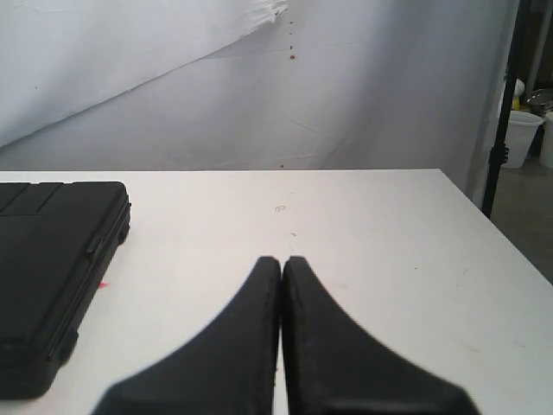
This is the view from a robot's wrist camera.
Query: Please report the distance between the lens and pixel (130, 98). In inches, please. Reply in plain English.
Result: From where the picture was taken, pixel (130, 98) is about 36.2in away.
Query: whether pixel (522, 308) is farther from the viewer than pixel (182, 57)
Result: no
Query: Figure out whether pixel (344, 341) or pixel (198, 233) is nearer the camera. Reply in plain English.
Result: Measured from the camera, the closer of pixel (198, 233) and pixel (344, 341) is pixel (344, 341).
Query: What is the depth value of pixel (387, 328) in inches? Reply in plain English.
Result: The distance from the camera to pixel (387, 328) is 15.5in.
